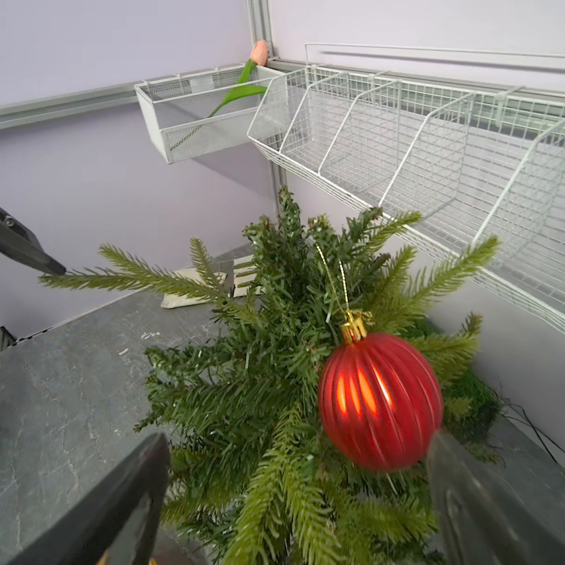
Prompt: Checking alignment with the small tree: does the arm go left or right?
Response: left

Prompt: Measure how far the small tree sits above or below the gripper's centerline in the wrist view. Measure in centimetres.
Response: 9.5 down

Prompt: Quick sanity check: is the ribbed red ornament closer than 10 centimetres to the end effector tips? (yes/no)
Response: Yes.

Prompt: How far away along the pointing direction is the small tree from the gripper fingertips (centimetres)?
Response: 4.5

